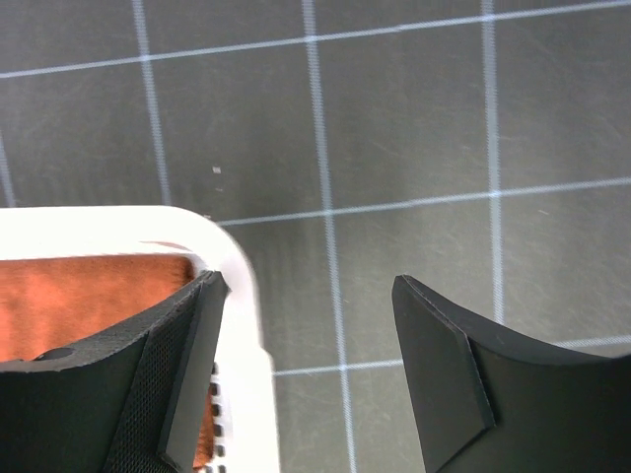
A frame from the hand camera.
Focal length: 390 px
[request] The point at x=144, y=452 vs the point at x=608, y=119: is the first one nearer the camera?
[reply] Yes.
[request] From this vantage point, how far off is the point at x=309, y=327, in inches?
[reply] Approx. 10.4 in.
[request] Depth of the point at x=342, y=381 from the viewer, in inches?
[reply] Approx. 10.6 in.
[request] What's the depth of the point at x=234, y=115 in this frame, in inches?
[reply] Approx. 9.6 in.
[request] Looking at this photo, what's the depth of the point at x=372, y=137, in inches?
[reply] Approx. 9.7 in.
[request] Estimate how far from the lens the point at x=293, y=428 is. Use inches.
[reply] Approx. 10.8 in.
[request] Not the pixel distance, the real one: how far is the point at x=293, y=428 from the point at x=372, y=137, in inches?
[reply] Approx. 8.2 in.
